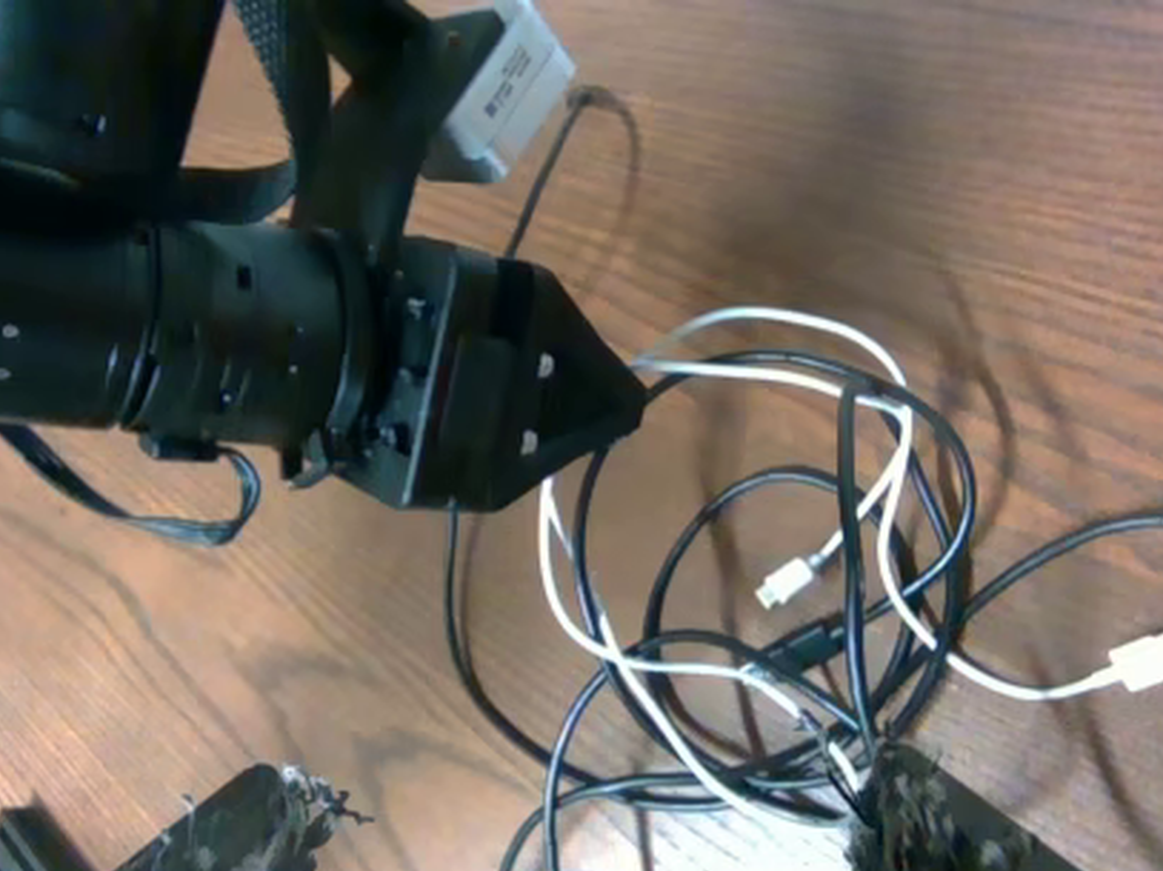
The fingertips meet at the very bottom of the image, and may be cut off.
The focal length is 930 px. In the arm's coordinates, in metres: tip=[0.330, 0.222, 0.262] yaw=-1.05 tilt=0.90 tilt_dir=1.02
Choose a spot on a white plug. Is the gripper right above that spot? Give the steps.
White plug: at (1155, 658)
Going straight down, the gripper lands at: (967, 832)
Offset right in the picture ~ 0.064 m
Offset up in the picture ~ 0.052 m
Picture right, in the arm's axes = (cos(yaw), sin(yaw)) = (cos(-1.05), sin(-1.05)) = (0.498, -0.867)
Picture up, in the arm's axes = (-sin(yaw), cos(yaw)) = (0.867, 0.498)
Move = offset right * picture right + offset up * picture up = 0.064 * (0.498, -0.867) + 0.052 * (0.867, 0.498) = (0.077, -0.030) m
Target = tip + move = (0.330, 0.222) + (0.077, -0.030) = (0.407, 0.192) m
Distance to move = sqrt(0.077**2 + (-0.030)**2) = 0.083 m
Lined up (within 0.02 m)? 0.083 >= 0.02, so no
